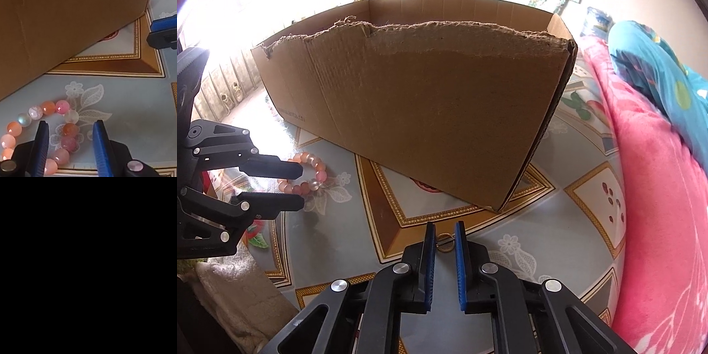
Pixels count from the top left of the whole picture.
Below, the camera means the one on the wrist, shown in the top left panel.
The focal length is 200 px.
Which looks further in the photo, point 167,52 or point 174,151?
point 167,52

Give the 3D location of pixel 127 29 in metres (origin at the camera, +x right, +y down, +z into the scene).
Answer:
(0.038, -0.056, 0.190)

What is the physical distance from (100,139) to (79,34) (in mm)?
84

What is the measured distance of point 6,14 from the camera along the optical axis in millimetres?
94

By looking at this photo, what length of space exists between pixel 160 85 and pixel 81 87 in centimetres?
6.3

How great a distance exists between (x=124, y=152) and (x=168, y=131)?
59 millimetres

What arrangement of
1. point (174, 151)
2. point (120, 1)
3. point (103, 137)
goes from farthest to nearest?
1. point (120, 1)
2. point (174, 151)
3. point (103, 137)

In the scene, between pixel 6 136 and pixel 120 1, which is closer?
pixel 6 136

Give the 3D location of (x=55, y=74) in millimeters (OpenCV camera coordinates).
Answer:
(-26, -11, 157)

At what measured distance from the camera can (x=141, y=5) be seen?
0.18 m

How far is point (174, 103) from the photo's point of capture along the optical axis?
147 mm

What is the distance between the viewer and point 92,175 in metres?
0.12

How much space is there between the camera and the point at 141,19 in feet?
0.66

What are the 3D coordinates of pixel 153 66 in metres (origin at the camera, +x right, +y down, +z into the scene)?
(0.055, -0.018, 0.166)

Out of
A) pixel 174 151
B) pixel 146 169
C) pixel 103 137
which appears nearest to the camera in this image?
pixel 146 169

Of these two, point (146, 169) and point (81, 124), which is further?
point (81, 124)

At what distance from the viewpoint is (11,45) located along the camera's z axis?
4.40 inches

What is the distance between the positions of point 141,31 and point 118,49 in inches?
1.42

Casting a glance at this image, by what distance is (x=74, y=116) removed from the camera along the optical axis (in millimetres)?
135

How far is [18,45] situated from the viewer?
115mm

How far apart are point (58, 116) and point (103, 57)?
6.3cm

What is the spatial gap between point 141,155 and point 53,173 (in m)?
0.06

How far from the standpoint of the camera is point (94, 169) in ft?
0.39
